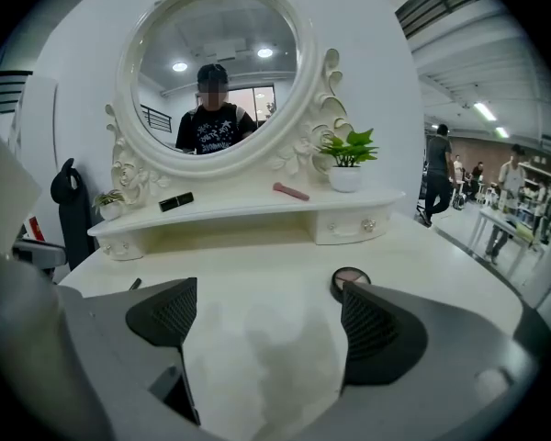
Which object has the greater depth, point (226, 175) or the small round black powder compact at pixel (350, 277)?

point (226, 175)

For point (177, 209) and point (185, 285), which is farther from the camera?

point (177, 209)

How far from the small round black powder compact at pixel (350, 277) is point (275, 245)? Roughly is fine. Write numbers in words.

fourteen centimetres

Estimate depth: point (234, 188). Roughly is fine. Write numbers in words.

thirty centimetres

So how far away from us is point (259, 149) in this picture? Roughly is fine. Write numbers in words.

twenty-six centimetres

How far is point (275, 245) from where the picture was taken? Roughly is fine. Write numbers in words.

twenty-six centimetres

